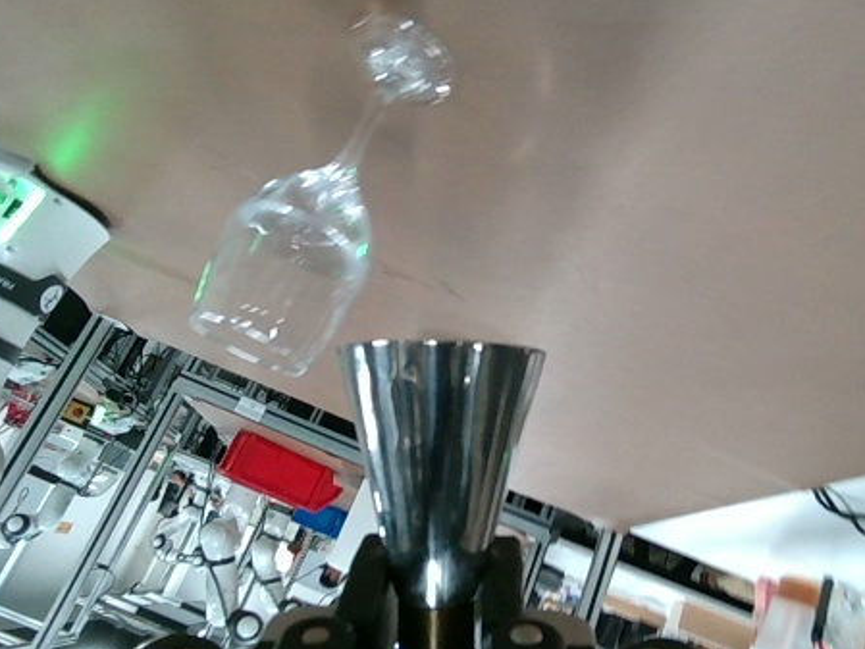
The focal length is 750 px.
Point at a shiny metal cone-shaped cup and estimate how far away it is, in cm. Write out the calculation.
Location: (438, 405)
Opposite edges: (443, 341), (443, 607)
Size in pixels = 607 - 341 = 266 px
Real size ≈ 5.1 cm
Distance from the camera = focal length × real size / size in pixels = 750 × 5.1 / 266 = 14.4 cm
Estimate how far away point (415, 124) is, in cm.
50.1
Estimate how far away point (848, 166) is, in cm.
38.9
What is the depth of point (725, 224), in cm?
47.4
